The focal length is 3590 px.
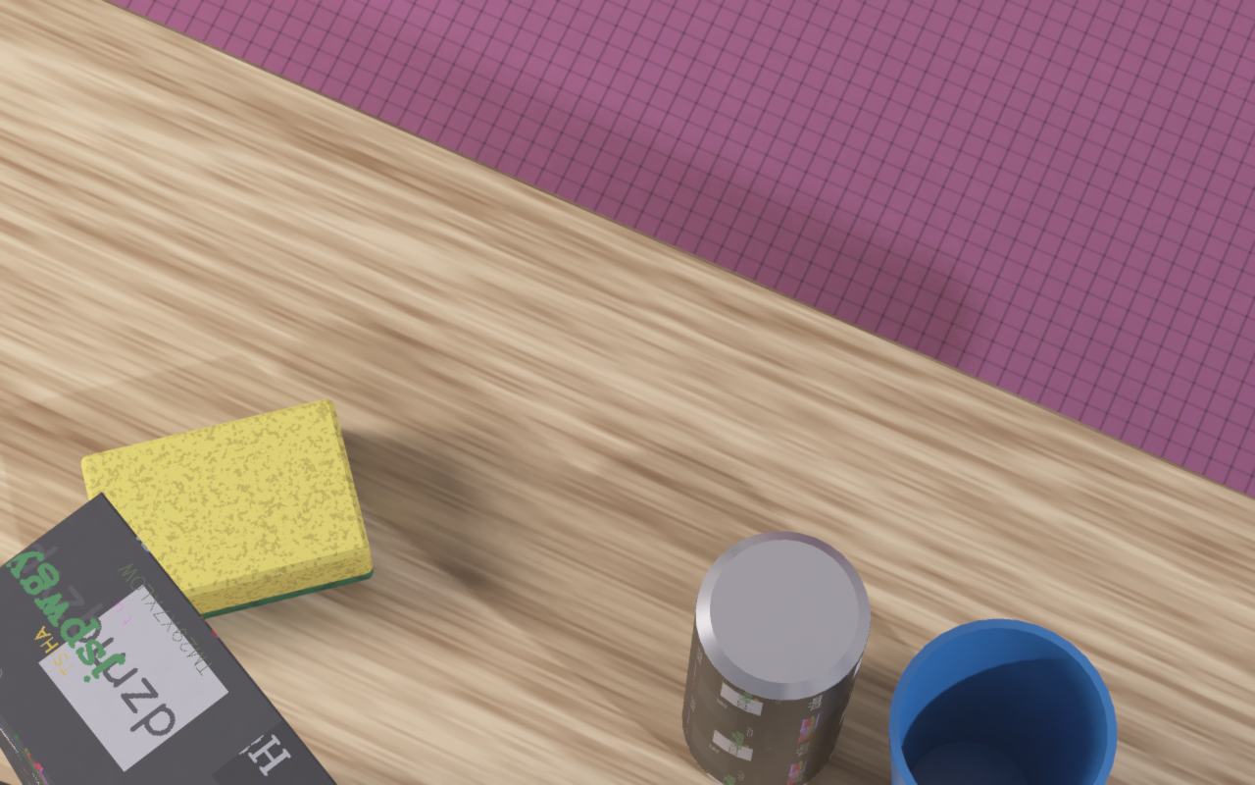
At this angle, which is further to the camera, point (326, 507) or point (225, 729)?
point (326, 507)

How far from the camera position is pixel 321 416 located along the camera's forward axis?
3.965ft

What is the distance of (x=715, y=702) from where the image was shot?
3.651 feet

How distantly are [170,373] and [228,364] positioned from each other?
21 mm

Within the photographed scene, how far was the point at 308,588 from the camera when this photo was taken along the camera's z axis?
1216mm

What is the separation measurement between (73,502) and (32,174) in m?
0.124

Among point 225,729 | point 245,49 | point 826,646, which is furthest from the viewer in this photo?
point 245,49

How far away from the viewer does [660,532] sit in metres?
1.231

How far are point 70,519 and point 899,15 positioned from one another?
1.305 meters

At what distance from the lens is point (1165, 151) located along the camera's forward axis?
2149 millimetres

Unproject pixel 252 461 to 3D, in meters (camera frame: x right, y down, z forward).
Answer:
(-0.126, 0.023, 1.203)

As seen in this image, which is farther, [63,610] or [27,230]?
[27,230]

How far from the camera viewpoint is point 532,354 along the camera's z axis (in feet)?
4.107

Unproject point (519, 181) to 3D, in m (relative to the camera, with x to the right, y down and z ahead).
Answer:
(-0.038, -0.075, 1.274)

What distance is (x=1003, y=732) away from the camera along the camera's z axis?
1189 millimetres

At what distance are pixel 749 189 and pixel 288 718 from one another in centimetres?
97.6

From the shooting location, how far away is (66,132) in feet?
4.188
